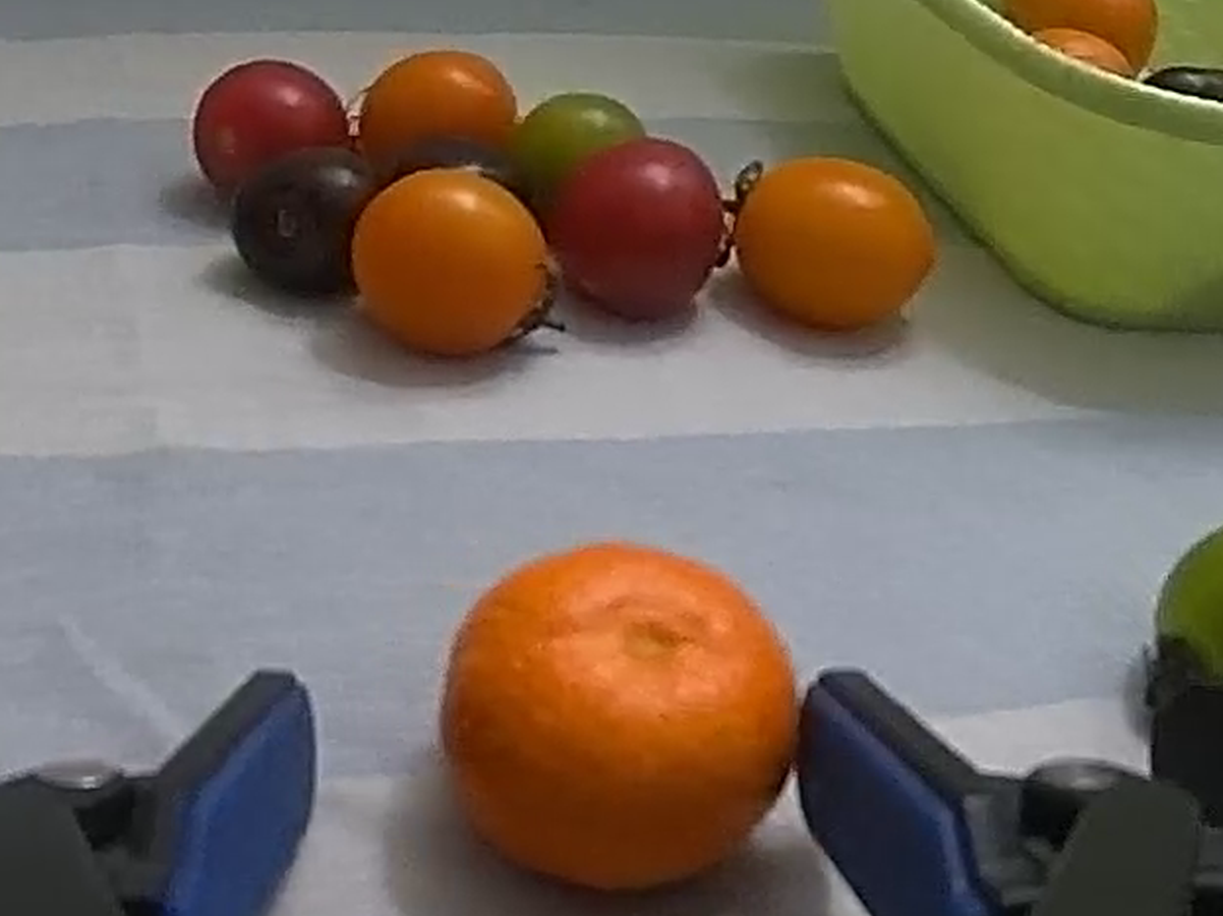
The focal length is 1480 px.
**How wide must the gripper open to fit around the orange at (622, 722)? Answer in a sentence.**
That'd be about 3.5 centimetres.

**Report the depth value at the orange at (622, 722). Answer in a sentence.**
It's 13.3 centimetres away.

